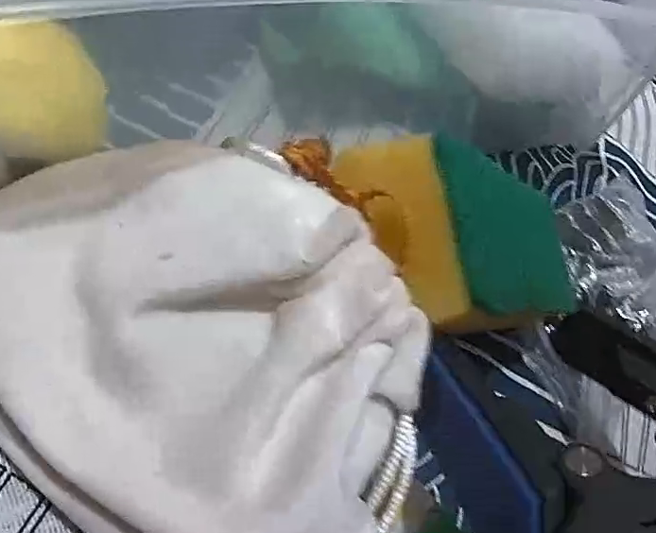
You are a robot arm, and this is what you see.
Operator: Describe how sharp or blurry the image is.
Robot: Somewhat soft and blurry
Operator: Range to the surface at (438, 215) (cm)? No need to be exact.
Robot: The camera is 11 cm from the surface at (438, 215).
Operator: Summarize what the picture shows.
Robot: A cluttered group of items on patterned fabric includes a whitish drawstring pouch, a yellow and green sponge, a translucent plastic bin, crinkled clear plastic and some dark objects.
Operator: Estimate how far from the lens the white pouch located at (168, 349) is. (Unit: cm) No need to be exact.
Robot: Maybe 10 cm.
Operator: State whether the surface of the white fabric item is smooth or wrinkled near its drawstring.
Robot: Wrinkled and gathered
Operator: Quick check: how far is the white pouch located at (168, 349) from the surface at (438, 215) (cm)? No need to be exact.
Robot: Somewhere around 6 cm.
